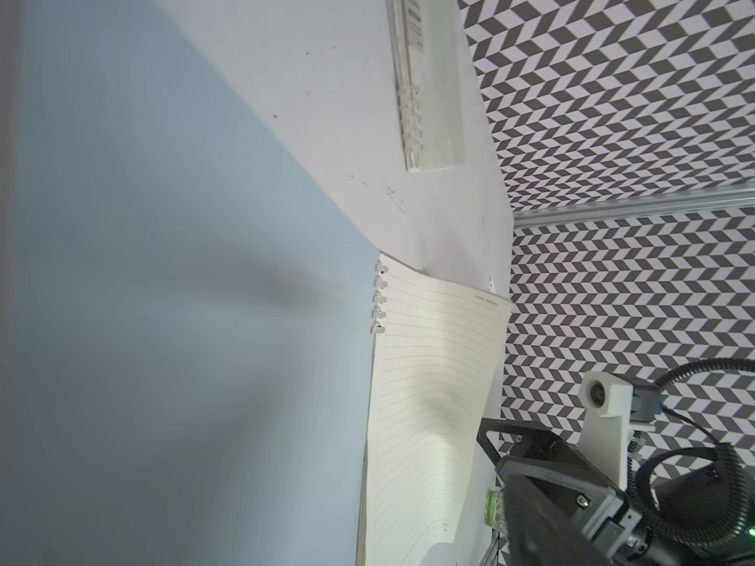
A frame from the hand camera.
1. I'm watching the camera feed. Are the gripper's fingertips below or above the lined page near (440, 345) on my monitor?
Below
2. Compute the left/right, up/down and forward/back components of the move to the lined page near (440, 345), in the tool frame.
9.0 cm to the right, 8.9 cm down and 19.3 cm forward
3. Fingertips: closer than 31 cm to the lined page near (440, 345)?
Yes
